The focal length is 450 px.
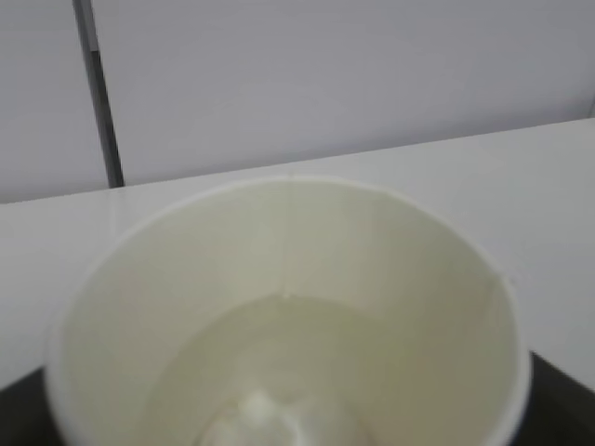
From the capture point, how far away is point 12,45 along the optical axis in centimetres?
28.2

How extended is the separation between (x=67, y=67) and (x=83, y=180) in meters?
0.09

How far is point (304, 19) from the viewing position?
33.1 cm

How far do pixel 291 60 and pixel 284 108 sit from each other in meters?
0.04

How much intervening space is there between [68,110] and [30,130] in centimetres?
3.0

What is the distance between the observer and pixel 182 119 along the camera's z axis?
343mm

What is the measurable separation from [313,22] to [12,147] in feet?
0.75

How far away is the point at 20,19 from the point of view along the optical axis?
0.28 meters

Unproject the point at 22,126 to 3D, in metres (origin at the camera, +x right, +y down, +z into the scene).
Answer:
(-0.188, -0.057, 0.313)

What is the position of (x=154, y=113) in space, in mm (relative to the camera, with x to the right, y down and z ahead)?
(-106, -70, 333)

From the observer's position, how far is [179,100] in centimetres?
33.4

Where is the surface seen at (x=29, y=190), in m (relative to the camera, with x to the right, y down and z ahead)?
(-0.200, -0.015, 0.340)

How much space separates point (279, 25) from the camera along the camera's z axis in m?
0.33

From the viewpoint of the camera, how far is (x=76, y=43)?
0.960ft

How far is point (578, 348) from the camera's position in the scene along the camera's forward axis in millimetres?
246

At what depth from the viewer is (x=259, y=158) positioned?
384 millimetres

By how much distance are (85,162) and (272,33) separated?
16.8 centimetres

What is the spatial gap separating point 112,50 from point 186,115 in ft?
0.22
